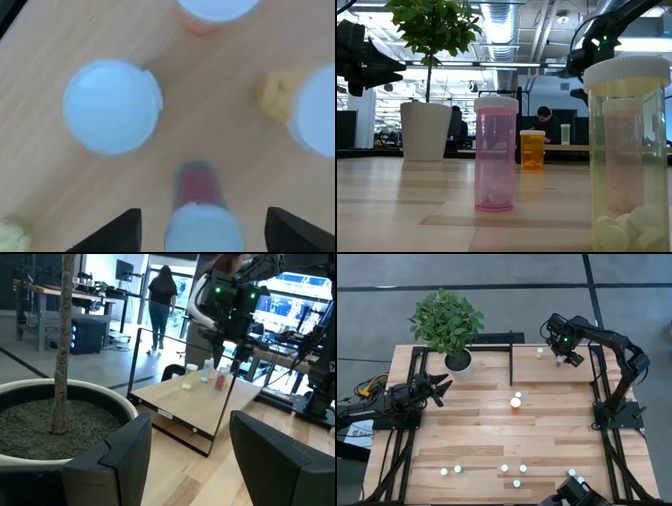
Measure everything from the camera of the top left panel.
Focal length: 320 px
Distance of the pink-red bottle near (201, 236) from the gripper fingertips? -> 0.5 inches from the fingertips.
